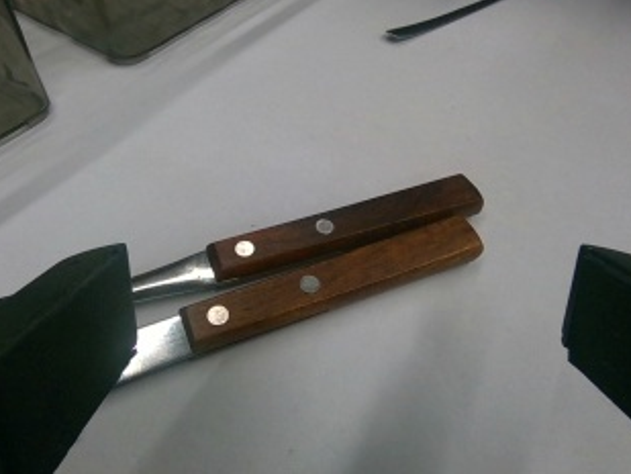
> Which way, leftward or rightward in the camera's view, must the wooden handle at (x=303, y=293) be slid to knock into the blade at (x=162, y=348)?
leftward
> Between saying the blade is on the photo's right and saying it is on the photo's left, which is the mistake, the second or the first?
the first
